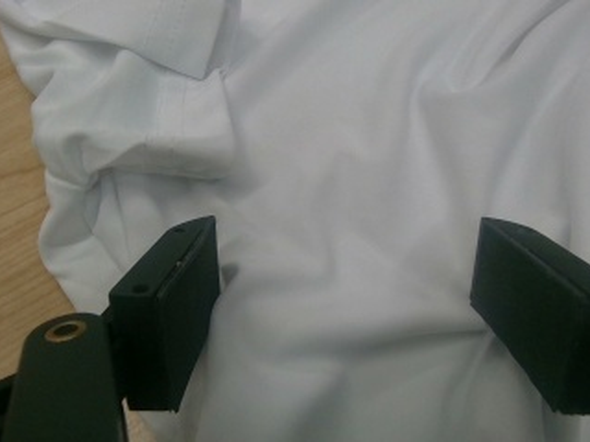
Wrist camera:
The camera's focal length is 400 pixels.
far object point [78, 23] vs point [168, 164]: point [78, 23]
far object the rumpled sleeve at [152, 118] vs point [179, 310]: the rumpled sleeve at [152, 118]
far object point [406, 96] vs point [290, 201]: point [406, 96]
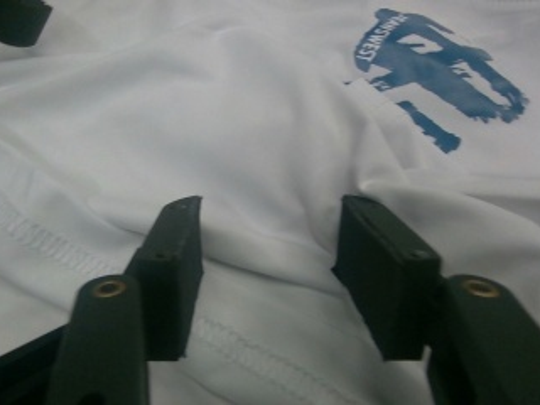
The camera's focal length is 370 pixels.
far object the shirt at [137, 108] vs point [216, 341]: the shirt at [137, 108]
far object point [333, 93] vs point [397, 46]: point [397, 46]
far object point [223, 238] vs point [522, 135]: point [522, 135]
